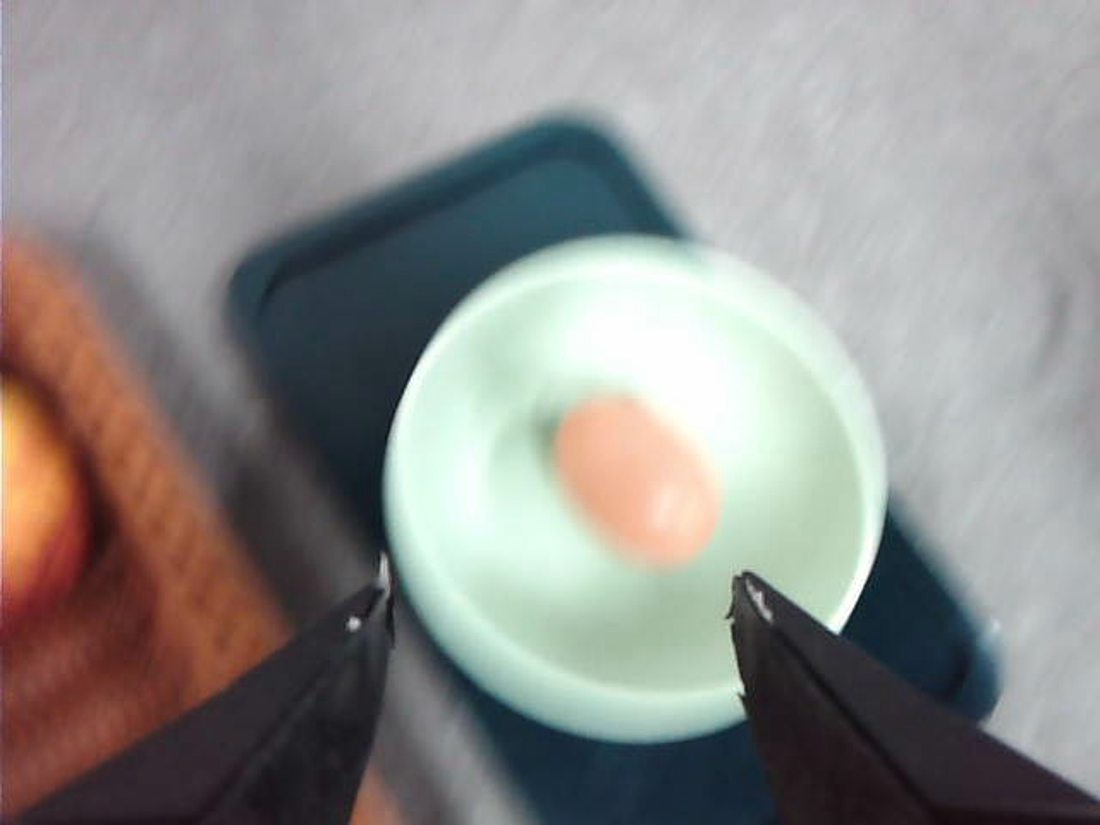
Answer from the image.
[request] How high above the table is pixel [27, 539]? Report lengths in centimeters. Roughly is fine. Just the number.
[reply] 6
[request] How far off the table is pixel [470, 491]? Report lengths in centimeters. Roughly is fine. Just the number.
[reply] 2
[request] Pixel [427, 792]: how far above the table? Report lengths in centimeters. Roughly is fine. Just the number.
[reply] 0
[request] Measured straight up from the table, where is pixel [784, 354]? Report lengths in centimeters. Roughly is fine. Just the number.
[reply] 5
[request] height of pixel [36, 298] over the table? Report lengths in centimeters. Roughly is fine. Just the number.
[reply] 6
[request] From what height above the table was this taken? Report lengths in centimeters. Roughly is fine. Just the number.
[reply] 27
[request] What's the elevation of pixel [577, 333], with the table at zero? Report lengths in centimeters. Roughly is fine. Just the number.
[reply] 3
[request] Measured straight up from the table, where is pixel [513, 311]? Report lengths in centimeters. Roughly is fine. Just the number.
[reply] 5
